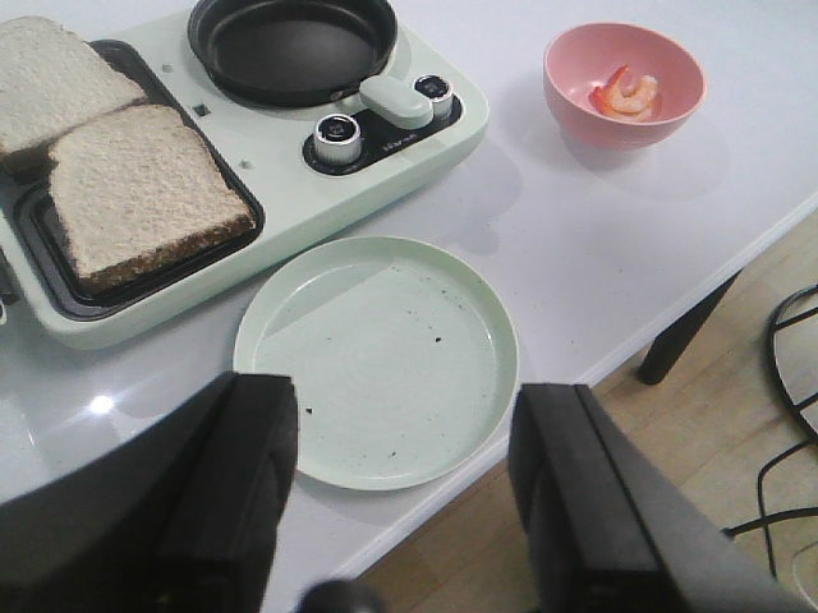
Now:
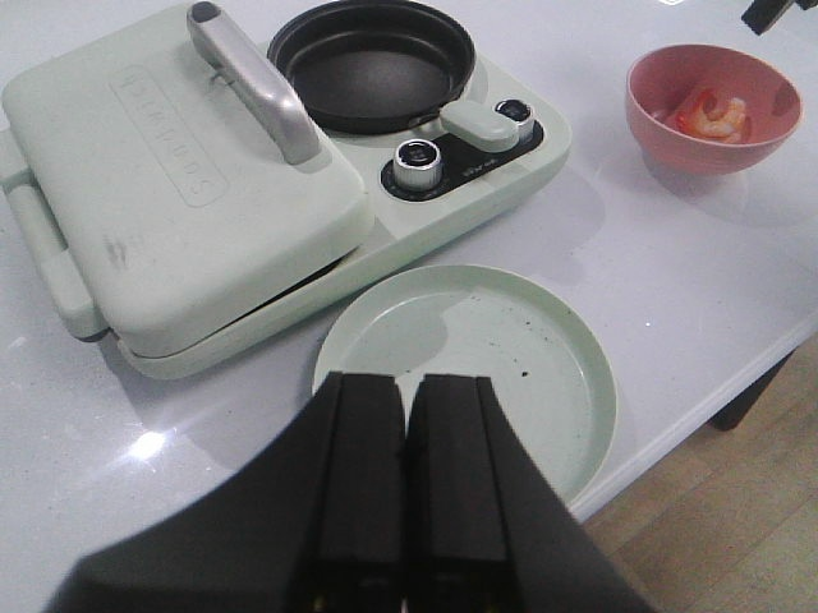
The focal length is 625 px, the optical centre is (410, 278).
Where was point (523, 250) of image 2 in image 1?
[443, 222]
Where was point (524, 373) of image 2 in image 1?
[438, 339]
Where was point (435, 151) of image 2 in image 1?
[354, 126]
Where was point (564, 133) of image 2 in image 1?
[482, 109]
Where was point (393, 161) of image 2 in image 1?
[313, 136]
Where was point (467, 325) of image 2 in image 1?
[386, 294]
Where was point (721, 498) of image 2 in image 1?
[645, 447]
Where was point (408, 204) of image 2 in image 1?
[328, 179]
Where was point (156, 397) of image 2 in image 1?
[80, 367]
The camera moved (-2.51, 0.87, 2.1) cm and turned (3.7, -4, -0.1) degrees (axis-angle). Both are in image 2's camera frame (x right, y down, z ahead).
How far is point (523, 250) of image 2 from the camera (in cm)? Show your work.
Match in image 1: (443, 222)
Lens distortion: small
With the camera's turn undone = (443, 222) rotated by (-3.7, 4, 0.1) degrees = (487, 262)
Parallax in x = 487 - 523 = -36 px
Pixels from centre = 487 - 410 = 77 px
Depth = (focal length * move right - pixels from centre * move ahead) / parallax = (625 * (-2.51) - 77 * 2.1) / (-36) = (-1568.75 - 161.7) / (-36) = -1730.45 / (-36) = 48.1 cm
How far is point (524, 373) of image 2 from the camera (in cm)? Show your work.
Match in image 1: (438, 339)
Lens distortion: small
With the camera's turn undone = (438, 339) rotated by (-3.7, 4, 0.1) degrees = (482, 381)
Parallax in x = 482 - 524 = -42 px
Pixels from centre = 482 - 410 = 72 px
Depth = (focal length * move right - pixels from centre * move ahead) / parallax = (625 * (-2.51) - 72 * 2.1) / (-42) = (-1568.75 - 151.2) / (-42) = -1719.95 / (-42) = 41.0 cm
